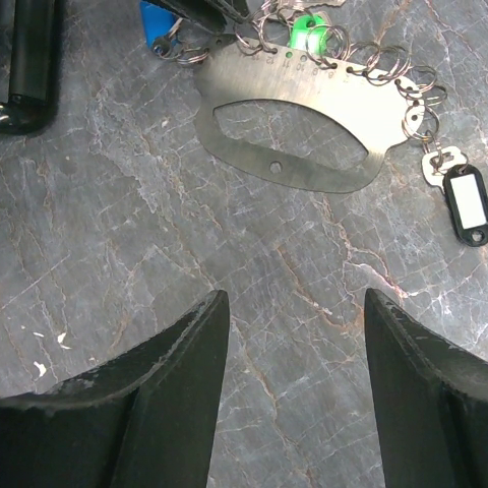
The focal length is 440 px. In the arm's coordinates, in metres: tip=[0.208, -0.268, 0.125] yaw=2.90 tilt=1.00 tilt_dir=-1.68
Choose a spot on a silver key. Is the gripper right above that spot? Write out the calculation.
Silver key: at (453, 157)
Spot straight below the gripper: (338, 296)
Offset right in the picture ≈ 0.071 m
Offset up in the picture ≈ 0.081 m
Picture right, in the arm's axes = (cos(yaw), sin(yaw)) = (cos(2.90), sin(2.90)) = (-0.971, 0.239)
Picture up, in the arm's axes = (-sin(yaw), cos(yaw)) = (-0.239, -0.971)
Move = offset right × picture right + offset up × picture up = 0.071 × (-0.971, 0.239) + 0.081 × (-0.239, -0.971) = (-0.088, -0.062) m
New position = tip + move = (0.208, -0.268) + (-0.088, -0.062) = (0.120, -0.330) m
Distance to move = √((-0.088)² + (-0.062)²) = 0.108 m
Lined up (within 0.02 m)? 0.108 ≥ 0.02, so no
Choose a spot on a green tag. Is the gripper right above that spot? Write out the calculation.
Green tag: at (298, 29)
Spot straight below the gripper: (338, 296)
Offset right in the picture ≈ -0.021 m
Offset up in the picture ≈ 0.168 m
Picture right, in the arm's axes = (cos(yaw), sin(yaw)) = (cos(2.90), sin(2.90)) = (-0.971, 0.239)
Picture up, in the arm's axes = (-sin(yaw), cos(yaw)) = (-0.239, -0.971)
Move = offset right × picture right + offset up × picture up = -0.021 × (-0.971, 0.239) + 0.168 × (-0.239, -0.971) = (-0.020, -0.168) m
New position = tip + move = (0.208, -0.268) + (-0.020, -0.168) = (0.188, -0.436) m
Distance to move = √((-0.020)² + (-0.168)²) = 0.169 m
Lined up (within 0.02 m)? 0.169 ≥ 0.02, so no
